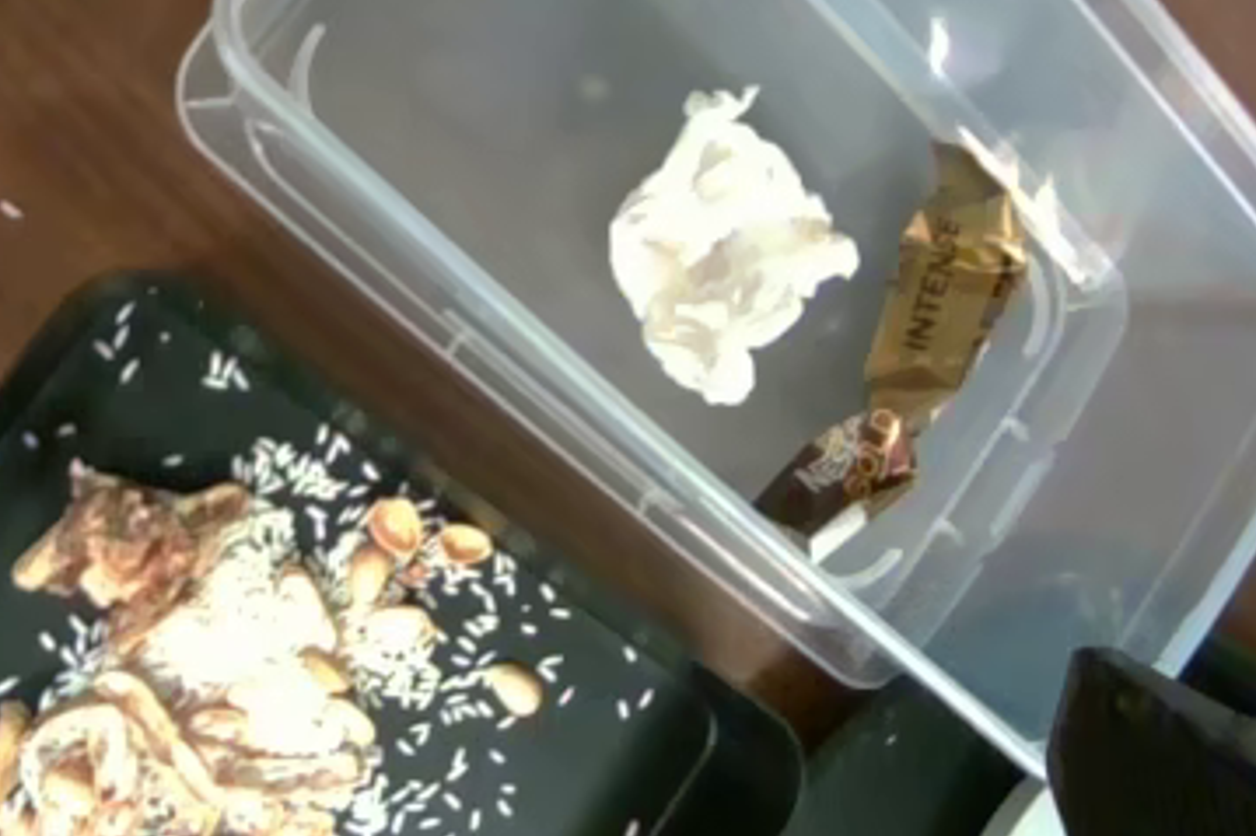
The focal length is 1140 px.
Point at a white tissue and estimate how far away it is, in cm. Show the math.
Pixel: (729, 246)
Endpoints: (643, 336), (789, 162)
Size in pixels = √((789 - 643)² + (336 - 162)²) = 227 px
Real size ≈ 7.0 cm
Distance from the camera = focal length × real size / size in pixels = 1140 × 7.0 / 227 = 35.2 cm
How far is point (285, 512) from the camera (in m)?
0.341
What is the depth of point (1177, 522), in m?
0.351
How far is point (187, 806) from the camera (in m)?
0.332
